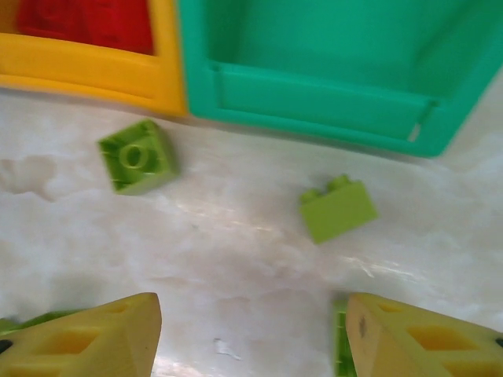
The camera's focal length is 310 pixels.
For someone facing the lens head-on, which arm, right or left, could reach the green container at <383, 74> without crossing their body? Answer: Left.
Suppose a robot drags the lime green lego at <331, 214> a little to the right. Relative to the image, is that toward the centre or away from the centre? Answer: Away from the centre.
